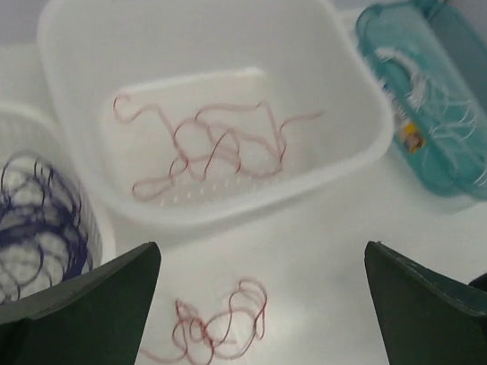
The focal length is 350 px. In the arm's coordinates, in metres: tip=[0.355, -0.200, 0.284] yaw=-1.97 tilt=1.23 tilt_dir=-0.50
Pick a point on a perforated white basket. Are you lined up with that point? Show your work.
Perforated white basket: at (178, 50)
Where the gripper would land, going straight down: (200, 300)
Offset right in the image: about -0.052 m
Offset up in the image: about 0.326 m
Image right, in the arm's axes = (cos(yaw), sin(yaw)) = (cos(-1.97), sin(-1.97)) = (-0.389, -0.921)
Image up, in the arm's axes = (-sin(yaw), cos(yaw)) = (0.921, -0.389)
Move = offset right * image right + offset up * image up = -0.052 * (-0.389, -0.921) + 0.326 * (0.921, -0.389) = (0.320, -0.079) m
New position = tip + move = (0.355, -0.200) + (0.320, -0.079) = (0.675, -0.279) m
Distance to move = sqrt(0.320^2 + (-0.079)^2) = 0.330 m
Lined up (within 0.02 m)? 0.330 >= 0.02, so no
